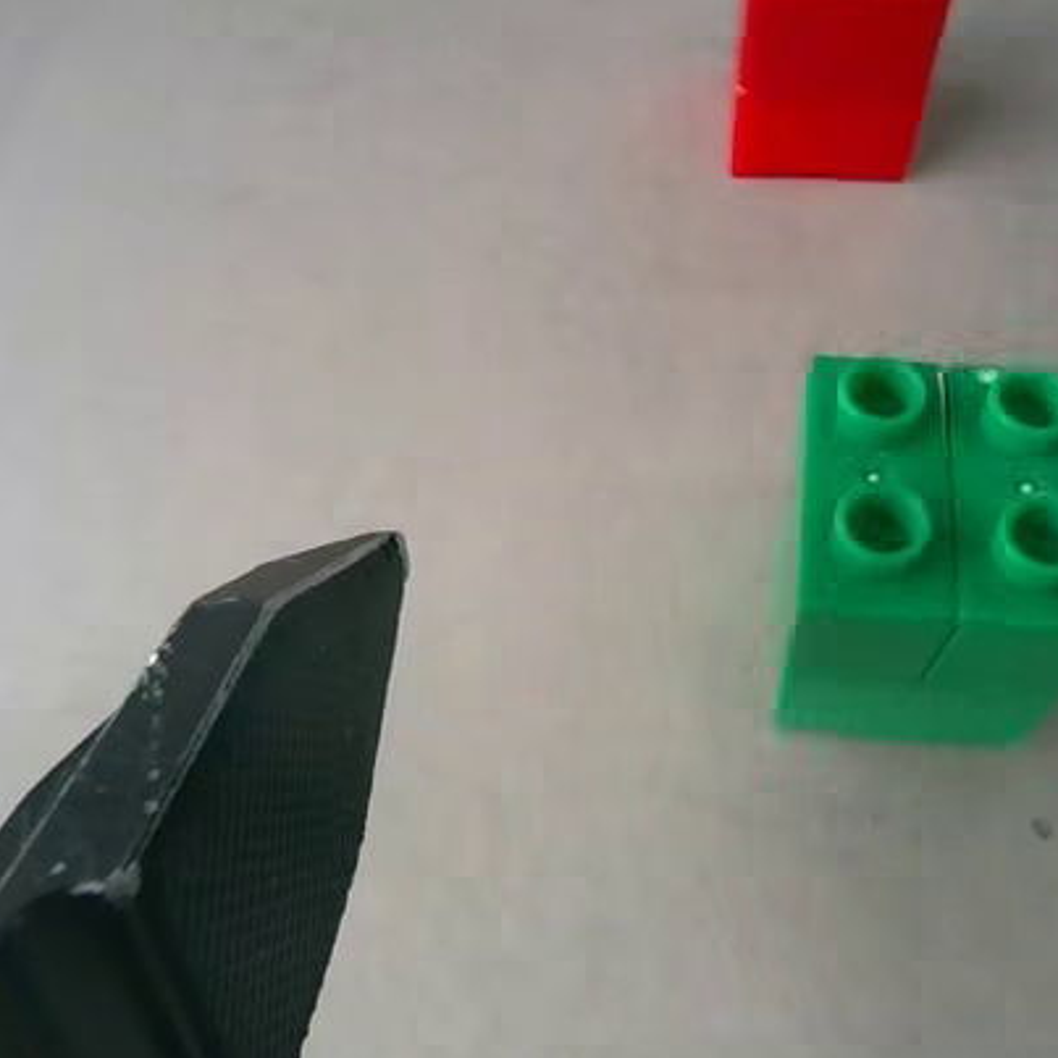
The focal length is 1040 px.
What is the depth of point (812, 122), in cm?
16.6
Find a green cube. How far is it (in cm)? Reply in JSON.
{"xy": [946, 552], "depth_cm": 10.2}
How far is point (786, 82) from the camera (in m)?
0.161
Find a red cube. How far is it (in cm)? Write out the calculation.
Pixel: (841, 40)
Edge pixels: (742, 18), (944, 30)
Apparent size = √((944 − 742)² + (30 − 18)²) = 202 px
True size ≈ 3.0 cm
Distance from the camera = focal length × true size ÷ apparent size = 1040 × 3.0 ÷ 202 = 15.4 cm
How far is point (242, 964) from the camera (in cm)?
6.6
